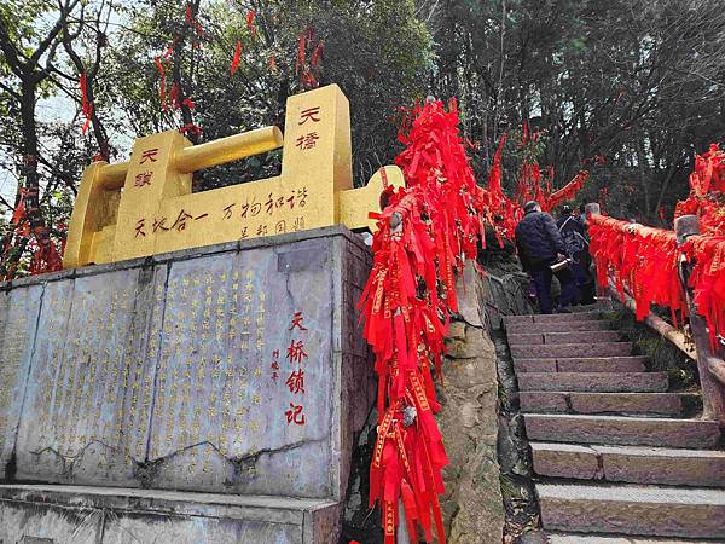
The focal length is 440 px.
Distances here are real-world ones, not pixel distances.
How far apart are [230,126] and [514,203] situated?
6474 mm

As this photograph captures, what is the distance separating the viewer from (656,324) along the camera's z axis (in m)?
4.84

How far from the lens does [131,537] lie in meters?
2.93

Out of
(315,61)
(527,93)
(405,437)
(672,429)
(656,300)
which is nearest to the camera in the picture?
(405,437)

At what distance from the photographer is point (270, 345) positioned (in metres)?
3.29

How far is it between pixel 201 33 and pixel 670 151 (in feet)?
52.5

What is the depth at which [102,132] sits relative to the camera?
31.5 ft

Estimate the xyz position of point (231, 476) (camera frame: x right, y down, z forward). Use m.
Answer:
(-0.92, 1.43, 3.10)

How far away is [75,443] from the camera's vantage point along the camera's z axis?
384 cm

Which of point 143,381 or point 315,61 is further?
point 315,61

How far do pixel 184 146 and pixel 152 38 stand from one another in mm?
5869

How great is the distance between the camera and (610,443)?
374 cm

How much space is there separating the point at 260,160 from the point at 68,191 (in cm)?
457

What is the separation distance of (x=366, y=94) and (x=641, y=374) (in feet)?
22.3

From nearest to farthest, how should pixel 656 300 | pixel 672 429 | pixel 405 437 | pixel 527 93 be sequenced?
pixel 405 437
pixel 672 429
pixel 656 300
pixel 527 93

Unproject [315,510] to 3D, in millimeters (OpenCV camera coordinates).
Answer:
(-262, 1343, 2494)

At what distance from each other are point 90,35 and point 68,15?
1.75ft

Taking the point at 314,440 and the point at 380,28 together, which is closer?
the point at 314,440

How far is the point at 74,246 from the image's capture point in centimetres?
501

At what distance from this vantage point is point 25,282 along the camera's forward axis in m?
4.76

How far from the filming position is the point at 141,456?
11.4 feet

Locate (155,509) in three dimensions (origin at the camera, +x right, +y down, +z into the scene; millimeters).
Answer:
(-1349, 1545, 2885)
